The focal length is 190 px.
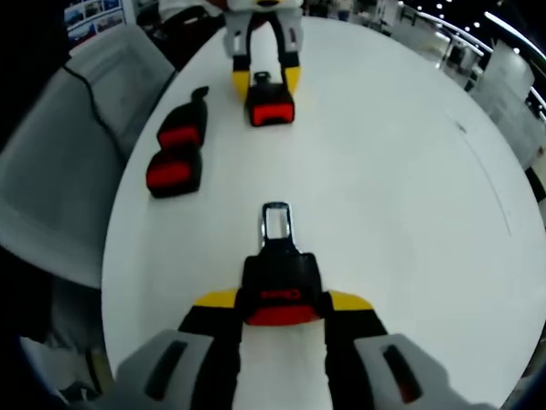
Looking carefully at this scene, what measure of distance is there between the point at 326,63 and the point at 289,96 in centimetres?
25.0

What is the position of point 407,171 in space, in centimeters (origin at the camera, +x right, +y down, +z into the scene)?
(15.4, -3.9, 18.1)

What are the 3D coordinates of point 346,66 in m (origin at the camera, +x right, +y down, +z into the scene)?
(0.161, -0.309, 0.326)

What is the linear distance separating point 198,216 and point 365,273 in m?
0.145

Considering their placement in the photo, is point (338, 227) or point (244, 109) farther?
point (244, 109)

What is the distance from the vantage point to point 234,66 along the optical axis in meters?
0.188

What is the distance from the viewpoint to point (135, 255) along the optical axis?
0.139m

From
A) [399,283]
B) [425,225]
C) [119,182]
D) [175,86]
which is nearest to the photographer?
[399,283]

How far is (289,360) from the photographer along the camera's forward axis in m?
0.104

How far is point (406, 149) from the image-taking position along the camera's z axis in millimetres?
199

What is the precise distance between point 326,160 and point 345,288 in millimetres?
121

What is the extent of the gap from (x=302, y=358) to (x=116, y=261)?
182mm

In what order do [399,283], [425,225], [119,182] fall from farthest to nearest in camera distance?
[119,182] → [425,225] → [399,283]

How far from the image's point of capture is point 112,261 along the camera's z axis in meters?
0.135

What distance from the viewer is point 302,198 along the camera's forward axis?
0.539 feet

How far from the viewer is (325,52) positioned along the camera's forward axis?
37.3 cm

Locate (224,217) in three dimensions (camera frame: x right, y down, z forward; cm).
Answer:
(-4.0, 1.0, 15.6)

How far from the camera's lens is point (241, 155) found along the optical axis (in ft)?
0.617

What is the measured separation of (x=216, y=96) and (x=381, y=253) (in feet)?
0.951

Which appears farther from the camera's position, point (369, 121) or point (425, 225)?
point (369, 121)

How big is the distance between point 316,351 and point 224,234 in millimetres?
115

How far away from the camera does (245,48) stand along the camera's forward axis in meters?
0.173

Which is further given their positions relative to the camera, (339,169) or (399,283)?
(339,169)
